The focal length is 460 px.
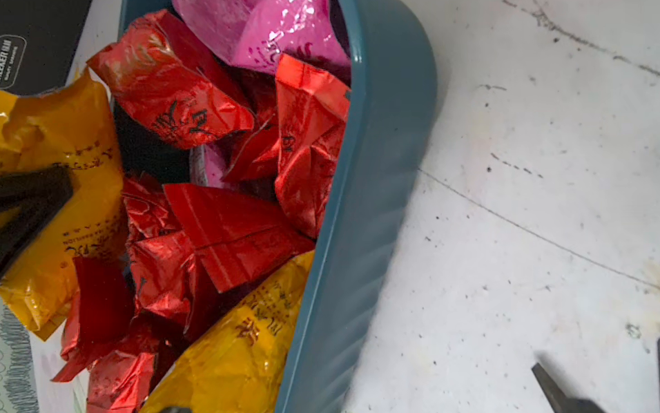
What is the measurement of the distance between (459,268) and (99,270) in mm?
177

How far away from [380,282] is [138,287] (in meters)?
0.109

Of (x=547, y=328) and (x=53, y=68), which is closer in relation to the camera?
(x=547, y=328)

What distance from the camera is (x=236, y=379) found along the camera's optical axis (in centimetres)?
18.6

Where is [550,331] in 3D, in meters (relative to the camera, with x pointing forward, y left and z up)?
(0.169, -0.082, -0.043)

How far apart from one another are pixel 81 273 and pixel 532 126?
21.8 centimetres

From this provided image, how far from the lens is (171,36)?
198 millimetres

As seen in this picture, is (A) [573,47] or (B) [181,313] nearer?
(A) [573,47]

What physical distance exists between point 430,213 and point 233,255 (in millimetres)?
85

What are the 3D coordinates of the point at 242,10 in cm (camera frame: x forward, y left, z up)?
(19.6, 3.7, 7.9)

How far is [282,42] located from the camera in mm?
186

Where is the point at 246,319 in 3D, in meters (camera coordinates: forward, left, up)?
(0.187, 0.031, -0.040)

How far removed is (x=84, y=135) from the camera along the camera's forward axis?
0.752ft

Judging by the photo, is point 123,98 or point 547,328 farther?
point 123,98

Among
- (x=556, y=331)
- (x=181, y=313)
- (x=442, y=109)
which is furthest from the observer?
(x=181, y=313)

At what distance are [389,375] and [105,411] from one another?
0.404ft

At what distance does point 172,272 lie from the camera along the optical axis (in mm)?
211

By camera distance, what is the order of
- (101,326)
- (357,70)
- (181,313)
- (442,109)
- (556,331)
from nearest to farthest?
(357,70) → (556,331) → (442,109) → (181,313) → (101,326)

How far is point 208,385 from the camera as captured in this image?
0.605 ft

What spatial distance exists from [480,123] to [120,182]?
0.178 m

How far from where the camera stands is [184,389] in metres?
0.184

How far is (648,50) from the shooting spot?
13.5cm

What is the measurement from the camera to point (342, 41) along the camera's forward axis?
0.577 feet
